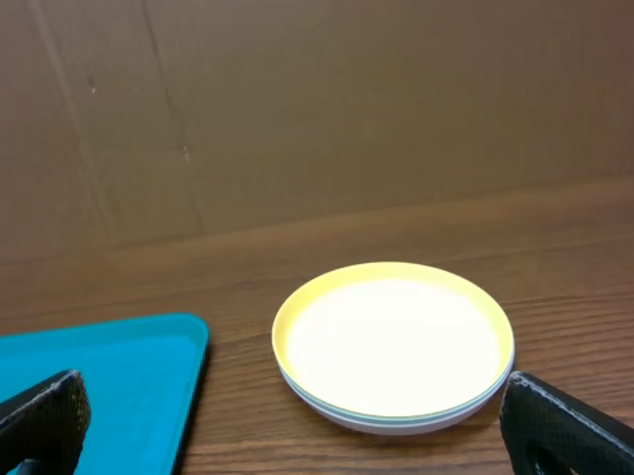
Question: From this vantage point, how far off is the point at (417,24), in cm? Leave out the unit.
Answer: 54.0

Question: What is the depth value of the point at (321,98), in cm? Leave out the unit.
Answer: 57.5

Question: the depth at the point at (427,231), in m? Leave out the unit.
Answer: 0.546

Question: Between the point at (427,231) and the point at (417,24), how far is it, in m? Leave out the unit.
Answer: 0.257

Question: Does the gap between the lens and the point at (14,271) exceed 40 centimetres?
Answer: yes

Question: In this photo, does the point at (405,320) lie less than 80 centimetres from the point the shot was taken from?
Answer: yes

